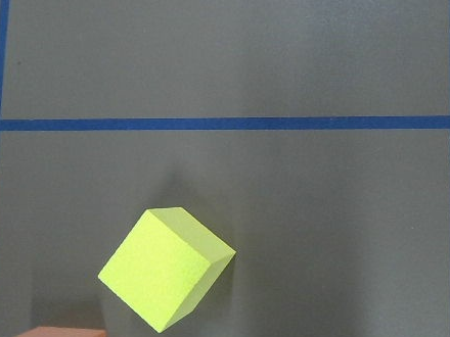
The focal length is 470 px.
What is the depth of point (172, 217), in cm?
35.3
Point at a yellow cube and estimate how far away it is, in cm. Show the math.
Location: (169, 261)
Opposite edges: (132, 309), (198, 221)
Span in the image = sqrt((198 - 132)**2 + (309 - 221)**2) = 110 px
Actual span ~ 8.1 cm
Distance = focal length * actual span / span in the image = 470 * 8.1 / 110 = 34.6 cm
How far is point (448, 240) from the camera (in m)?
0.355
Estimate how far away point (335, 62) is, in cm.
38.0
